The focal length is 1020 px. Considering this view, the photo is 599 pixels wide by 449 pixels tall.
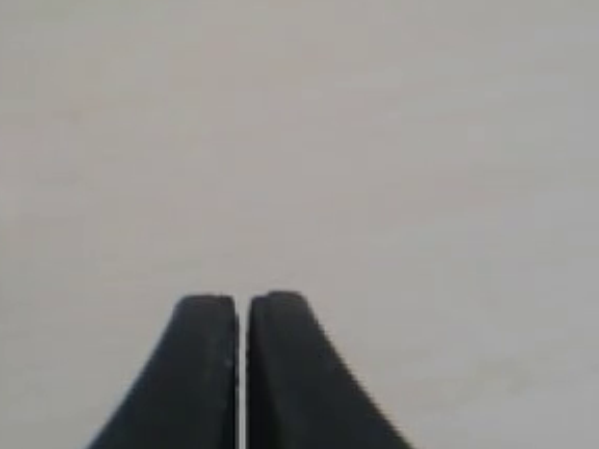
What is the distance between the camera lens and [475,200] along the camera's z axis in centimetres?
45.4

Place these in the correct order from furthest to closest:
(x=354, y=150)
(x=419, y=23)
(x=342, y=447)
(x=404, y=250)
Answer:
(x=419, y=23) → (x=354, y=150) → (x=404, y=250) → (x=342, y=447)

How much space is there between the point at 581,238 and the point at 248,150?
0.155 meters

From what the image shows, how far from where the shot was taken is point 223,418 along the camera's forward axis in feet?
0.306

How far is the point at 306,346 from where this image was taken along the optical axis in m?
0.104

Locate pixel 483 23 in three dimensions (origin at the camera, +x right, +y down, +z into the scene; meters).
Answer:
(0.095, -0.103, 0.527)

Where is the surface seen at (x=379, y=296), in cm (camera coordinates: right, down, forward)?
(3.2, 2.9, 43.0)

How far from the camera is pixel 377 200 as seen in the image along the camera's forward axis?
1.513 feet

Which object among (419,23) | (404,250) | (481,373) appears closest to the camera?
(481,373)

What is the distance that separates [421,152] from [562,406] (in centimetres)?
13.5

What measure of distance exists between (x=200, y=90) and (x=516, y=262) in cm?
18.6

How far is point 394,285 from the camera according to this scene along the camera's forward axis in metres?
0.432

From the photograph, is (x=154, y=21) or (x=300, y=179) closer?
(x=300, y=179)

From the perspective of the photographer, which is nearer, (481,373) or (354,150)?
(481,373)

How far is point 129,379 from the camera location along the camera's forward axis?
16.54 inches

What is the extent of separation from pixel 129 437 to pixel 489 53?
1.482 feet

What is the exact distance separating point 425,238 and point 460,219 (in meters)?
0.018

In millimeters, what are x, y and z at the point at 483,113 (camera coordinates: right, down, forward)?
(87, -53, 487)

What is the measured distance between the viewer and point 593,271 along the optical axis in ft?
1.395

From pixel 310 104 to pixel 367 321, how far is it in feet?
0.425

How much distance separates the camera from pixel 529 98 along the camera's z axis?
48.9 centimetres

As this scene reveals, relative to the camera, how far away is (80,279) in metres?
0.454

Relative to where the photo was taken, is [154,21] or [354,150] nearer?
[354,150]
